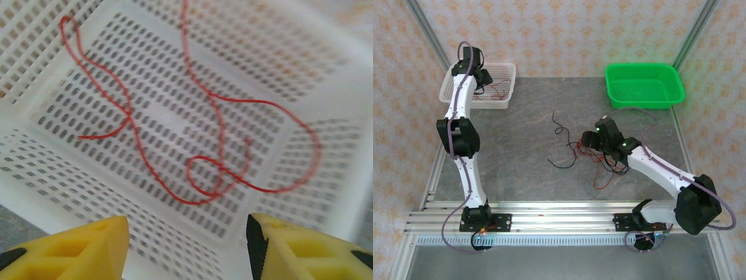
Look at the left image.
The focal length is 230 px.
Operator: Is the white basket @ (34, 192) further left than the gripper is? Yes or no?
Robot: yes
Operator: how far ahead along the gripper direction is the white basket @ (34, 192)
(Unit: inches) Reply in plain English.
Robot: The approach-axis offset between the TCP and the white basket @ (34, 192) is 2.1 inches.
